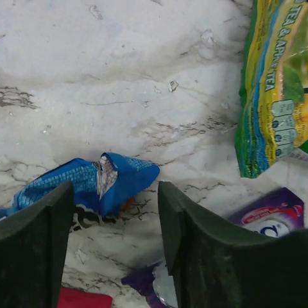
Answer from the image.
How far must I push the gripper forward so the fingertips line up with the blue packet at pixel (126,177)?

7 mm

